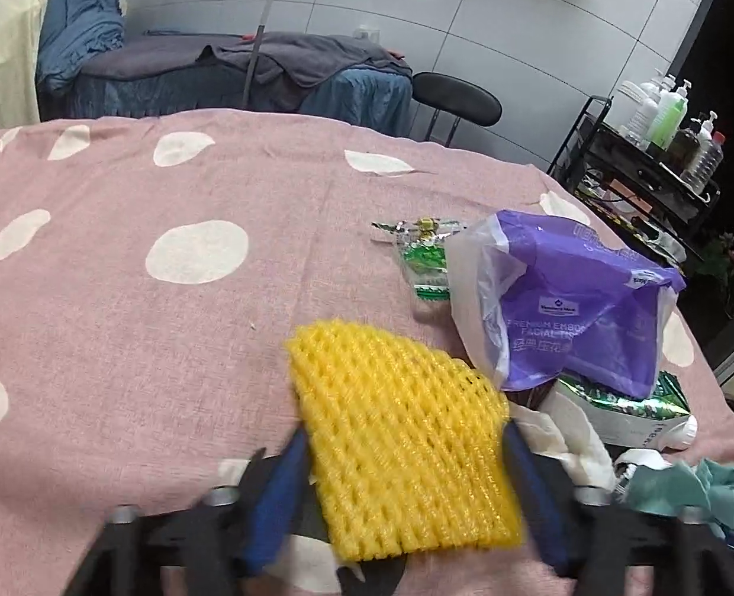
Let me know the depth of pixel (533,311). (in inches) The camera is 6.1 inches from pixel (533,311).
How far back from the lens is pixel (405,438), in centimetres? Approximately 10.7 centimetres.
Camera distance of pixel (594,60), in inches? Depth: 33.0 inches.
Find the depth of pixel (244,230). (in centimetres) About 23.3 centimetres.
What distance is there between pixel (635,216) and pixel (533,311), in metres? About 0.607 metres apart.
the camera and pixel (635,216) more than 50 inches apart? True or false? False
